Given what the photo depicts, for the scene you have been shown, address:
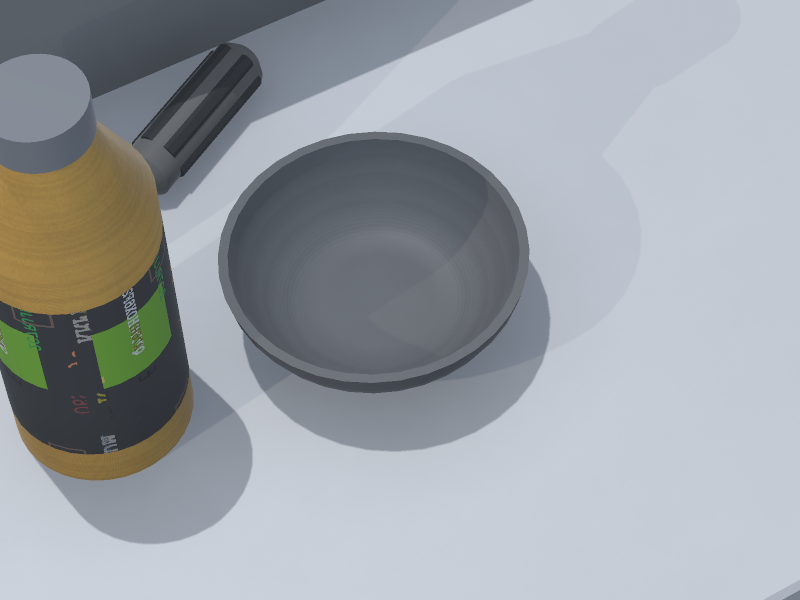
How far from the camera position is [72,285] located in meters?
0.669

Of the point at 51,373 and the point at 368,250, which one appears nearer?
the point at 51,373

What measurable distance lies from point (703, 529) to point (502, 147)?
6.14 inches

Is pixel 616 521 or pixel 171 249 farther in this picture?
pixel 171 249

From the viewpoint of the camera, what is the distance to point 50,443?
29.06 inches

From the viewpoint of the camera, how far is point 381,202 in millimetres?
795

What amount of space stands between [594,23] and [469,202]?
3.97 inches

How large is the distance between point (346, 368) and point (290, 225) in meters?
0.054

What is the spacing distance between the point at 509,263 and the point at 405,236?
4.2 centimetres

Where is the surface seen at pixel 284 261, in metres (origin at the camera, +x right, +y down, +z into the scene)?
(-0.036, -0.012, 0.786)

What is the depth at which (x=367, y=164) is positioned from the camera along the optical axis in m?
0.792

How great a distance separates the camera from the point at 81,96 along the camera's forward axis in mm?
646

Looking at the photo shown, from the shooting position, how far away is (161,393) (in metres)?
0.731

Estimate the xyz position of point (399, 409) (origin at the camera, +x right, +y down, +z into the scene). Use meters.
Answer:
(0.000, 0.033, 0.761)

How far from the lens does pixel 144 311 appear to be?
0.696 metres

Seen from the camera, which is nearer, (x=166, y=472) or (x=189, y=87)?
(x=166, y=472)

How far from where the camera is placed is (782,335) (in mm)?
773
